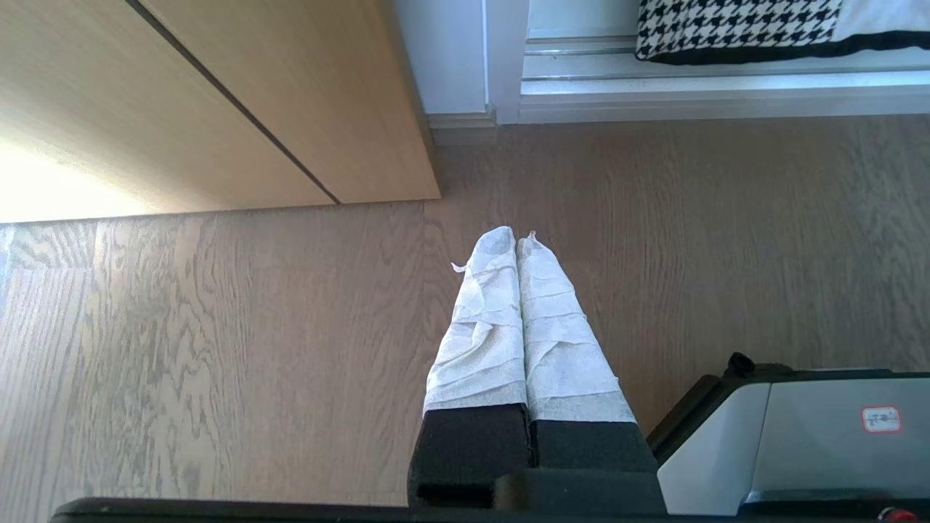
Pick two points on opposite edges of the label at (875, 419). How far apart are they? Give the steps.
Physical size ≈ 3.4 cm
Edges: (862, 419), (900, 419)
Apparent size = 900 − 862 = 38 px
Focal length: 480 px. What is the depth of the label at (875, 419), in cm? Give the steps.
Distance from the camera = focal length × physical size / apparent size = 480 × 3.4 / 38 = 42.9 cm
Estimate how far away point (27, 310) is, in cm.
75.2
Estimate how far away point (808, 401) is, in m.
0.438
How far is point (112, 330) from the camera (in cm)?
74.1
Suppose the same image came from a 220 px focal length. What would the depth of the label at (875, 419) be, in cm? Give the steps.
Distance from the camera = focal length × physical size / apparent size = 220 × 3.4 / 38 = 19.7 cm
